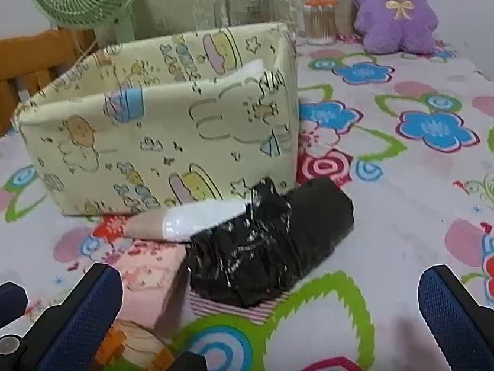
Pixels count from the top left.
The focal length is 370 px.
Side to side, the width of the black plastic bag at <254, 256> is about 4.7 centimetres.
For the black plastic bag at <254, 256> versus the cartoon-print box at <184, 118>, closer to the camera is the black plastic bag.
Measured in 3D, the distance from the black plastic bag at <254, 256> to the purple plush bunny at <395, 19> is 47.6 centimetres.
From the lens, the purple plush bunny at <395, 19> is about 51.2 centimetres away.
